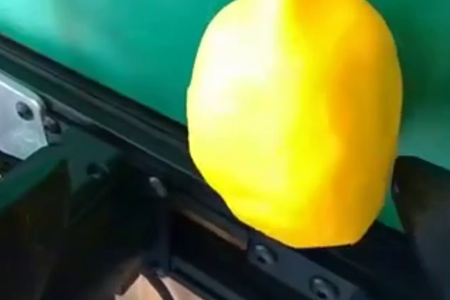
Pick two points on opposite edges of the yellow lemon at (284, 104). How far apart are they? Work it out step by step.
Real size ~ 4.8 cm
Edges: (191, 81), (396, 132)
Apparent size = sqrt((396 - 191)**2 + (132 - 81)**2) = 211 px
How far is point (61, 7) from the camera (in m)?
0.187
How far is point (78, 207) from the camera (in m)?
0.147
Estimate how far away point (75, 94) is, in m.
0.192
